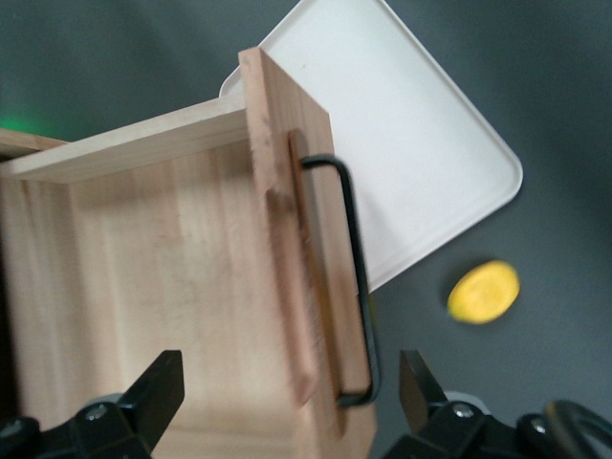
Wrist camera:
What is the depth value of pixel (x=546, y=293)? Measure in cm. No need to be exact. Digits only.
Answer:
42
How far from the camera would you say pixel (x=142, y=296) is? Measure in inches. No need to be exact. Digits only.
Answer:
14
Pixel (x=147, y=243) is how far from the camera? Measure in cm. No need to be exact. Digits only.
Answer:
36
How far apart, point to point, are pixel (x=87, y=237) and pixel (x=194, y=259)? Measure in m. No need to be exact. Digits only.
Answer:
0.13
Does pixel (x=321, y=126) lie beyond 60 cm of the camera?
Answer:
no
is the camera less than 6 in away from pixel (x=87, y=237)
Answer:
no
